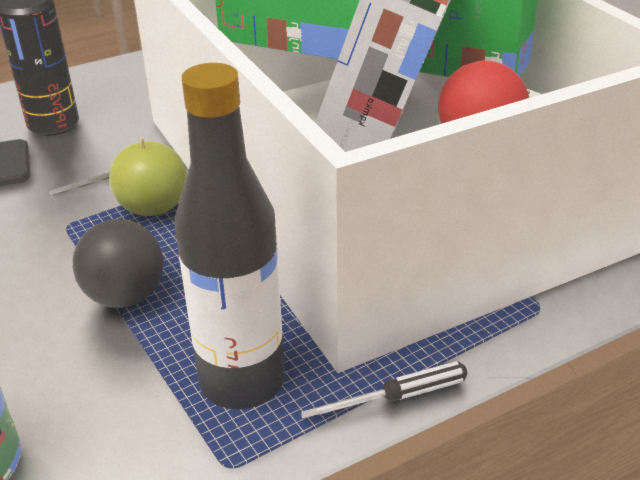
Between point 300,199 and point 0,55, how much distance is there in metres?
2.277

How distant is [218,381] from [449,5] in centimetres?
34.8

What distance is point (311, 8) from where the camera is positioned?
0.728 meters

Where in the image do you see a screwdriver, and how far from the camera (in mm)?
[403, 387], 562 mm

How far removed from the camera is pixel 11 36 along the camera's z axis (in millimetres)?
790

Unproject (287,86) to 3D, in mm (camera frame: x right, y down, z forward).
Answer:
(-35, -165, 912)

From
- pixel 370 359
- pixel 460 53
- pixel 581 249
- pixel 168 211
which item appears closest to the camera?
pixel 370 359

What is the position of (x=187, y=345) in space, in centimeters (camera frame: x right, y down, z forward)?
(-9.6, 7.7, 61.5)

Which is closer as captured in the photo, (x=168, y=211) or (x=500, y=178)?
(x=500, y=178)

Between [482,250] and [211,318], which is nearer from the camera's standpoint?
[211,318]

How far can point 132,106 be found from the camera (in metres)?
0.903

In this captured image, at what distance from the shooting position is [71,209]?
0.756 m

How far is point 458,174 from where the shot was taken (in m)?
0.538

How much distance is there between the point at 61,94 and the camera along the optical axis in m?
0.836

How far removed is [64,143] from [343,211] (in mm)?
439

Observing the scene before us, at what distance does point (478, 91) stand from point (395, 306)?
158 millimetres

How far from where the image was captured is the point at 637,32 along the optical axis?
24.91 inches

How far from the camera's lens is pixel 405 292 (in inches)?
22.74
